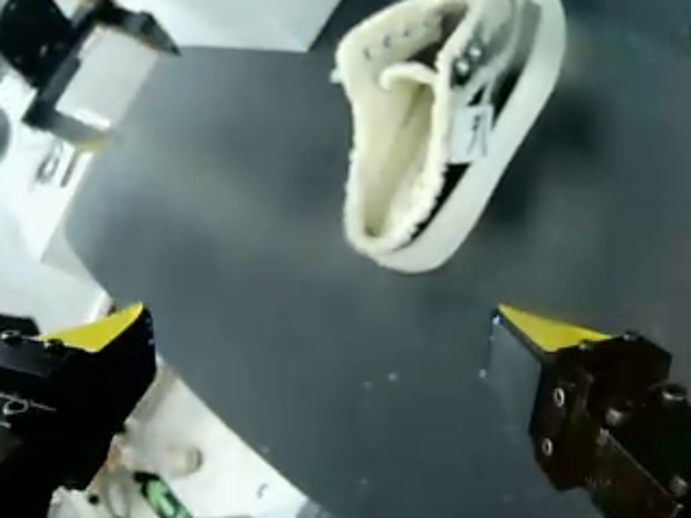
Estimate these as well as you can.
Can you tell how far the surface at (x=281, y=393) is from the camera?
Roughly 342 millimeters.

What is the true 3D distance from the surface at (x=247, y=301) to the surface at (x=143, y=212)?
Roughly 247 millimeters.

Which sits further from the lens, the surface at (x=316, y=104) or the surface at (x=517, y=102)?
The surface at (x=316, y=104).

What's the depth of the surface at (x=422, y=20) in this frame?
Roughly 283 millimeters.

